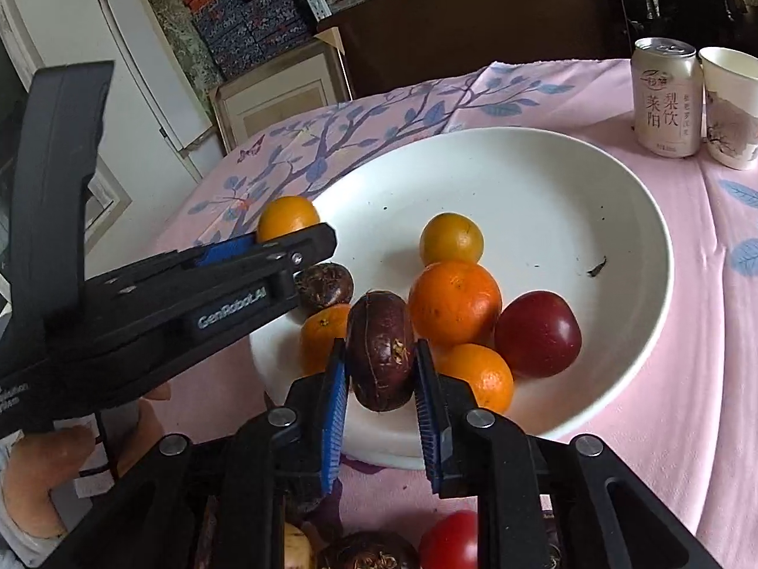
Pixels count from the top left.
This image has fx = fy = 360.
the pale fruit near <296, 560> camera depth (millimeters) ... 110
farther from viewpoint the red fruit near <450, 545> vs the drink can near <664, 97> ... drink can
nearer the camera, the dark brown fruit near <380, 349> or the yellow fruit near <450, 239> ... dark brown fruit
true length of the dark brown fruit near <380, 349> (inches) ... 1.6
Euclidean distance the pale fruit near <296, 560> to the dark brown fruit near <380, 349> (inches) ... 4.2
